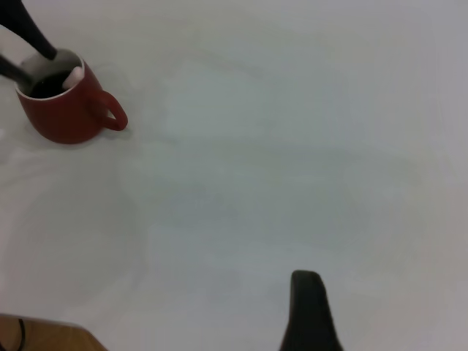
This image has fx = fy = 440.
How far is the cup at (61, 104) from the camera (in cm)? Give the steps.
Actual size ≈ 9.6 cm
Edges: (34, 127), (95, 77)
Size in the image = √((95 - 34)² + (127 - 77)²) = 79 px
Depth = focal length · actual size / size in the image = 440 · 9.6 / 79 = 53.5 cm
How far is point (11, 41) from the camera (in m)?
0.673
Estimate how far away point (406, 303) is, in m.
0.476
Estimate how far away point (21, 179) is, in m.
0.553
